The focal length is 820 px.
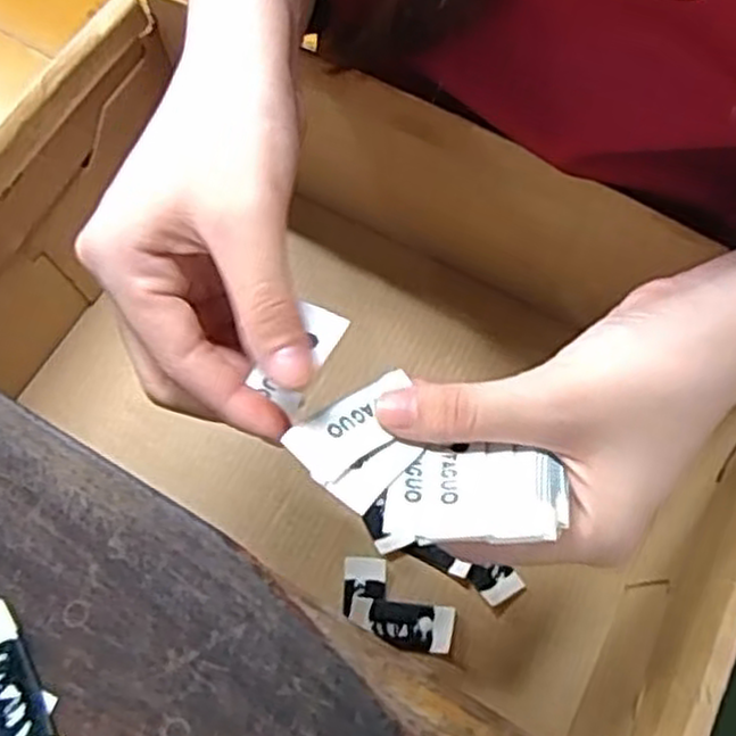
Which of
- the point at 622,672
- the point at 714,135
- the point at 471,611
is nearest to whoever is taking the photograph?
the point at 714,135

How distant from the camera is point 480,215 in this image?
385 mm

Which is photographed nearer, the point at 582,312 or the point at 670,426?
the point at 670,426

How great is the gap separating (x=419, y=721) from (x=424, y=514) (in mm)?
56

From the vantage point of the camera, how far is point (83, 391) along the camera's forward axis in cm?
42.6

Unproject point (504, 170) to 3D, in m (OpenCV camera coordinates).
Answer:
(0.061, -0.088, 0.354)

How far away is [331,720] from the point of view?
23.0 cm

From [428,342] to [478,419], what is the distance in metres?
0.18

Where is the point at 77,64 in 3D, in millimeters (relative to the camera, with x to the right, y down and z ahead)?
(-125, -133, 356)

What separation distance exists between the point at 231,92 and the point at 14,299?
0.607 feet

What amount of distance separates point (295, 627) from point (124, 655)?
48mm

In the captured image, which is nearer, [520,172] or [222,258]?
[222,258]

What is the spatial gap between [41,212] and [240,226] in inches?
6.78

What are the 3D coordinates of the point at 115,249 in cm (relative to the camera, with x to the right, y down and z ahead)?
(-7.6, -3.7, 25.1)

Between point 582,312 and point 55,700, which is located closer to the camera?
point 55,700

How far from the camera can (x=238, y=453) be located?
0.41 m

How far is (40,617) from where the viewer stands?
24.2 centimetres

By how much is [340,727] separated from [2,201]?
0.832 feet

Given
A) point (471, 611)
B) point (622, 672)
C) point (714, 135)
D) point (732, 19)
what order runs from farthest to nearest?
point (471, 611) → point (622, 672) → point (714, 135) → point (732, 19)

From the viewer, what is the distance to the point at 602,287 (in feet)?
1.25

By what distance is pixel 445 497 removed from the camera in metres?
0.25

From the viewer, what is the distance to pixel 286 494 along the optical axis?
1.328 feet

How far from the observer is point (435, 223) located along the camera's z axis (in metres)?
0.41
